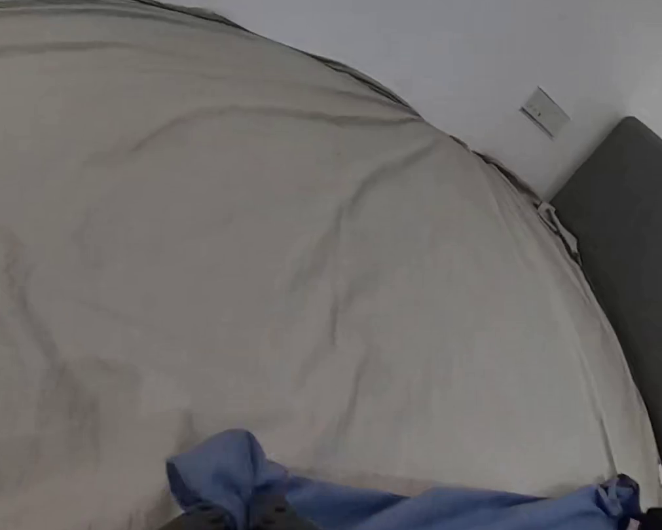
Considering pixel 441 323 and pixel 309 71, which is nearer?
pixel 441 323

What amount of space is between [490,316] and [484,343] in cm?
6.3

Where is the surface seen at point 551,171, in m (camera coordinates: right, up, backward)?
(0.794, 0.351, -1.195)

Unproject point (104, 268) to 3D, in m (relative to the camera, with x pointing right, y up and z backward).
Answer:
(-0.142, 0.002, -0.206)

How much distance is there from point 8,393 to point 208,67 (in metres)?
0.550

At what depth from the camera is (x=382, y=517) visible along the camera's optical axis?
18.7 centimetres

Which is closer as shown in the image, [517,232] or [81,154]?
[81,154]

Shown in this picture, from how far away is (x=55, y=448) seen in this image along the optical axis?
0.409ft

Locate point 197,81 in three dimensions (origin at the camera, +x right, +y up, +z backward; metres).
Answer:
(-0.172, 0.266, -0.468)

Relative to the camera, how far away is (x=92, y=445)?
13.6 centimetres

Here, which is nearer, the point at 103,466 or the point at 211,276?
the point at 103,466

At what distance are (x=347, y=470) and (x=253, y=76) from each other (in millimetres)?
601

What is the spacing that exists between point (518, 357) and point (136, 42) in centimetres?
71.6

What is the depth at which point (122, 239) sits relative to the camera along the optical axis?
22.9cm

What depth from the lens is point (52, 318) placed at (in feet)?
0.545

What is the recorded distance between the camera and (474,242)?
22.05 inches

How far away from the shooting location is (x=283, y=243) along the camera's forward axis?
312 mm

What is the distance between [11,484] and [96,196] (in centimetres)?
21.1

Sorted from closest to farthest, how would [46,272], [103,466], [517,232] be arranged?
[103,466]
[46,272]
[517,232]

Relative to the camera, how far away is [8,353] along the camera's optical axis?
138 millimetres

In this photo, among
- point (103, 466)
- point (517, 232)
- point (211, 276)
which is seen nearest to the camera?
point (103, 466)

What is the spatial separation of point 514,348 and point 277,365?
0.330m

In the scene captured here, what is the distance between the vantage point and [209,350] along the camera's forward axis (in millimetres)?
209
